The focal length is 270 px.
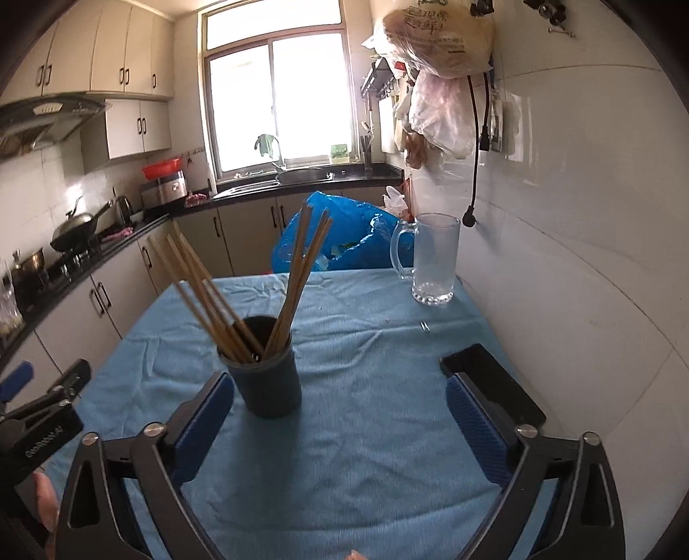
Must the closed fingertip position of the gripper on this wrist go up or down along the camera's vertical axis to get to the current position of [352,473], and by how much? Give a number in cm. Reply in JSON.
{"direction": "down", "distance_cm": 14.1}

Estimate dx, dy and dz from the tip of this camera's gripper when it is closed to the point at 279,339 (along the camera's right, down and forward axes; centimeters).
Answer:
(-6.3, 0.5, 13.3)

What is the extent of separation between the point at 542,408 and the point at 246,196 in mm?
1568

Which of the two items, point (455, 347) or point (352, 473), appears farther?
point (455, 347)

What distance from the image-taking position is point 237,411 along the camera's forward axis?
295 mm

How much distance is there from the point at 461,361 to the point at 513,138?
44.2 cm

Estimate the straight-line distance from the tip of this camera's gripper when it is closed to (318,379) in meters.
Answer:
0.223

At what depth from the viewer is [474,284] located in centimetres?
65.6

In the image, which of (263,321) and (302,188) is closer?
(263,321)

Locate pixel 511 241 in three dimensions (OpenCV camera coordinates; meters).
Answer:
(0.359, -0.119, 0.458)

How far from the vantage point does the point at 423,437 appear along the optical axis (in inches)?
9.96

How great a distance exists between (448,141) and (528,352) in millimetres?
512

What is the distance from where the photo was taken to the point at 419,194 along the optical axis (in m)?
1.072

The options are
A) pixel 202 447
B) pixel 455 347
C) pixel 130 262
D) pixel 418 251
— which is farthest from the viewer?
pixel 130 262

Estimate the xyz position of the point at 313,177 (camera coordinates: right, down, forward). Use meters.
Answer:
(-0.155, -0.708, 1.432)

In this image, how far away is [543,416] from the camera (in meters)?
0.225

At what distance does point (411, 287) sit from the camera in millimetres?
516

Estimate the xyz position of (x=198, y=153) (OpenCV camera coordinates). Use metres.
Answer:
(-1.111, -1.140, 1.640)

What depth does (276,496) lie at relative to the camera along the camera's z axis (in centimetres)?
20.3

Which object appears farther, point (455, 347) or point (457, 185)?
point (457, 185)

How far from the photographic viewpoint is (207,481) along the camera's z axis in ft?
0.685

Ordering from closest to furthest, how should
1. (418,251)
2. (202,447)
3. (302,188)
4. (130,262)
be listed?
(202,447), (418,251), (130,262), (302,188)

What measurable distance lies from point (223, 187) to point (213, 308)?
75.46 inches

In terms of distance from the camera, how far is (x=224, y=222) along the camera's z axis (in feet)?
4.707

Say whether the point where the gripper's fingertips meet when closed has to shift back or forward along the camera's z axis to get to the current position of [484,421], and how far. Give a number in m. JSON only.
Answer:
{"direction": "back", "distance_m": 0.056}

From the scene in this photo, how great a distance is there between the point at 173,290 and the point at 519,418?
737 mm

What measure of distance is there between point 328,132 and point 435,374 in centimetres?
194.9
